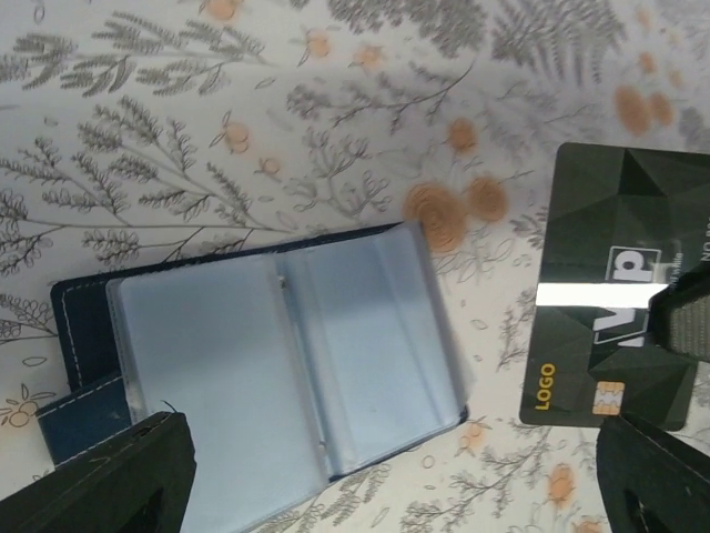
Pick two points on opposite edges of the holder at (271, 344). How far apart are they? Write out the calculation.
True size ≈ 16.3 cm
Opposite edges: (41, 425), (456, 354)
Size in pixels = √((456 - 41)² + (425 - 354)²) = 421 px
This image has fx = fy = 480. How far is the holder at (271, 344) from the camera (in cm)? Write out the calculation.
Distance = focal length · true size / size in pixels = 480 · 16.3 / 421 = 18.6 cm
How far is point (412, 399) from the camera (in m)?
0.214
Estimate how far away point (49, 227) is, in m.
0.171
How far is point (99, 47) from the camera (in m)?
0.190
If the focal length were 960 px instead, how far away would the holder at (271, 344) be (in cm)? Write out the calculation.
Distance = focal length · true size / size in pixels = 960 · 16.3 / 421 = 37.2 cm
